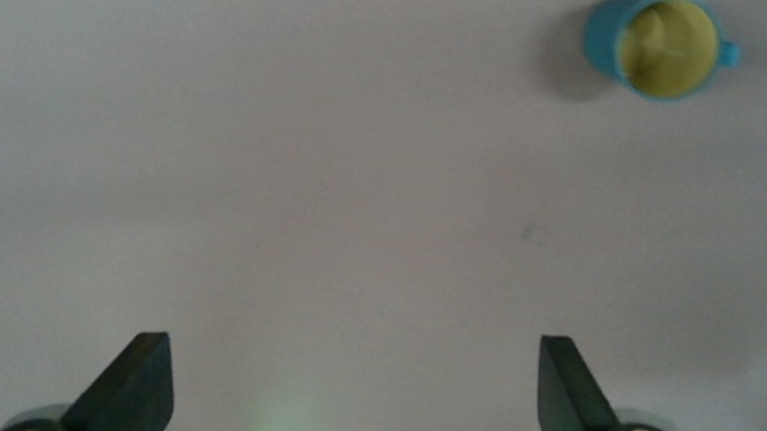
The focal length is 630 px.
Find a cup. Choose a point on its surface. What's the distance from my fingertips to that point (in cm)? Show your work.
Where the fingertips would meet: pixel (355, 371), depth ≈ 16.4 cm
Cup: pixel (658, 44), depth ≈ 55.5 cm
Forward = object depth − fingertip depth = 55.5 − 16.4 = 39.1 cm
Right of the fingertips ≈ 24.6 cm
Down from the fingertips ≈ -14.4 cm
Total distance = √(forward² + right² + down²) = √(39.1² + 24.6² + (-14.4)²) = 48.4 cm
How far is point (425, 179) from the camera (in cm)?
59.9
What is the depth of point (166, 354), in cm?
14.8
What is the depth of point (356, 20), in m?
0.562
